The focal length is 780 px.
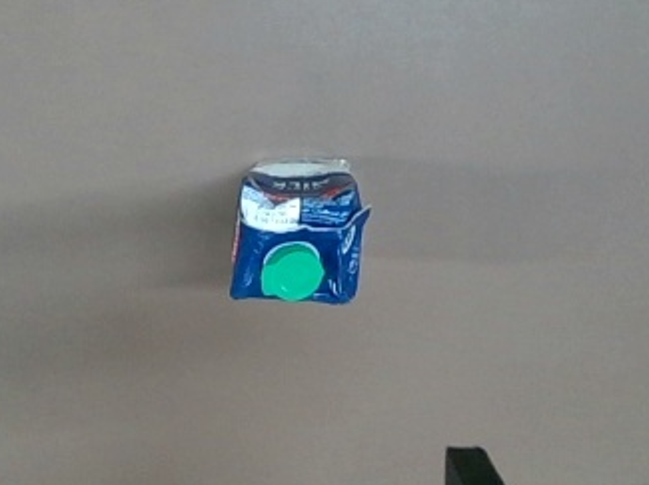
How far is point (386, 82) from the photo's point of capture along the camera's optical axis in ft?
1.984

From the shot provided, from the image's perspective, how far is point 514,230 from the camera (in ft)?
2.078

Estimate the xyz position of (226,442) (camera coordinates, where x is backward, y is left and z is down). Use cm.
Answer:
(-66.5, 8.4, 16.8)

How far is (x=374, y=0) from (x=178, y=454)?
409 mm

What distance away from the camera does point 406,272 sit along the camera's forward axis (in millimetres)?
638

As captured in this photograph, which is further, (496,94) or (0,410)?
(0,410)

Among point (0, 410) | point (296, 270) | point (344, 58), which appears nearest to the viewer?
point (296, 270)

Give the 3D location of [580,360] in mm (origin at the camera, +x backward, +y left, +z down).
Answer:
(-658, -208, 95)

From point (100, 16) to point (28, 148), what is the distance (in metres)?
0.122

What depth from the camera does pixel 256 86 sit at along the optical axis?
0.602 metres

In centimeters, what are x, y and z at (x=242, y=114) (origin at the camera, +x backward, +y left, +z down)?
(-60.6, 6.5, -10.2)

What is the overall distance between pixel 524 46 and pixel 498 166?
9.5 cm

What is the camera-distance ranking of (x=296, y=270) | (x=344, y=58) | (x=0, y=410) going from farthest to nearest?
1. (x=0, y=410)
2. (x=344, y=58)
3. (x=296, y=270)

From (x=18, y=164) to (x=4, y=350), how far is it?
0.159 metres

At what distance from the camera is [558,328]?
25.66 inches

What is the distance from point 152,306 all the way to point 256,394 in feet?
0.374

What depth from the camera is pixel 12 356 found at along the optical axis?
2.108ft

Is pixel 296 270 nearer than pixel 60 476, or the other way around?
pixel 296 270

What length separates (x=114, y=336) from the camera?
0.642 meters

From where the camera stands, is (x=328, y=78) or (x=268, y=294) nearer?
(x=268, y=294)

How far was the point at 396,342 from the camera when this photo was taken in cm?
65.0

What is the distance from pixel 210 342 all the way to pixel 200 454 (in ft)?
0.328

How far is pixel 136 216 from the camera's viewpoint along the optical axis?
0.621 meters
